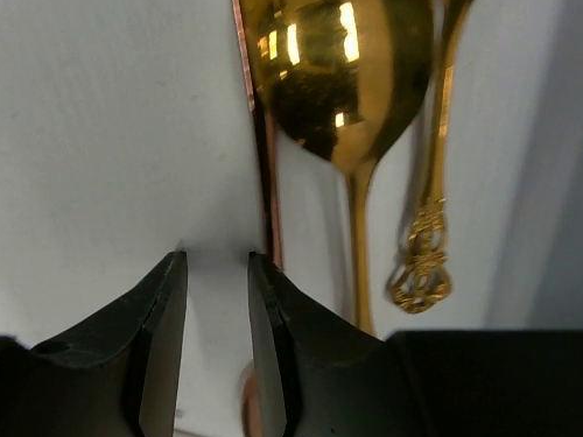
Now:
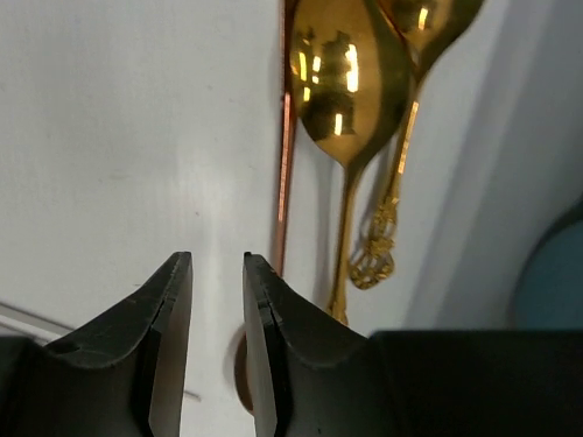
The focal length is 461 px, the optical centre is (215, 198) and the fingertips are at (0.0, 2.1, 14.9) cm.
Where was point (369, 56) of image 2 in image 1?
[369, 13]
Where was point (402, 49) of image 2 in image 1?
out of view
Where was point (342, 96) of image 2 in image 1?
[336, 74]
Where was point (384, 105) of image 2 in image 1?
[397, 76]
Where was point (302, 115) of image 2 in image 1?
[281, 109]
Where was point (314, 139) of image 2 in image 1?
[300, 141]
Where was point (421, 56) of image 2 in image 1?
out of view
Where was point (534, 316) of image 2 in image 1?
out of view
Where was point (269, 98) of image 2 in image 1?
[240, 89]
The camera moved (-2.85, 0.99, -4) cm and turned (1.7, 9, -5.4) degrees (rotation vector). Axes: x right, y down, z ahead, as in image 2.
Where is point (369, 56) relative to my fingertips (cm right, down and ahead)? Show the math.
In image 1: (369, 13)
Lens distortion: small
Without the rotation = (369, 13) rotated by (-1.7, -9, 5.4) degrees = (306, 47)
Disparity in x = 306 - 369 = -63 px
Pixels from centre = 306 - 215 = 91 px
Depth = (focal length * move right - pixels from centre * move ahead) / disparity = (461 * (-2.85) - 91 * (-4)) / (-63) = (-1313.85 - (-364)) / (-63) = -949.85 / (-63) = 15.1 cm
Right of the camera = (x - centre x) * depth / focal length = (369 - 215) * 15.1 / 461 = 5.0 cm
Down from the camera = (y - centre y) * depth / focal length = (56 - 198) * 15.1 / 461 = -4.7 cm
Offset = (right, down, depth) - fingertips = (5.0, -4.7, 15.1) - (0.0, 2.1, 14.9) = (5.0, -6.8, 0.2) cm
Between the fingers? no
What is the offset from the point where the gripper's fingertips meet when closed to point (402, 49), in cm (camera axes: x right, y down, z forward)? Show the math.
In image 1: out of view, so can't triangulate
Depth: about 15.0 cm
Right of the camera = (x - centre x) * depth / focal length = (402 - 215) * 15.0 / 461 = 6.1 cm
Down from the camera = (y - centre y) * depth / focal length = (49 - 198) * 15.0 / 461 = -4.8 cm
Offset = (right, down, depth) - fingertips = (6.1, -4.8, 15.0) - (0.0, 2.1, 14.9) = (6.1, -6.9, 0.1) cm
Between the fingers? no
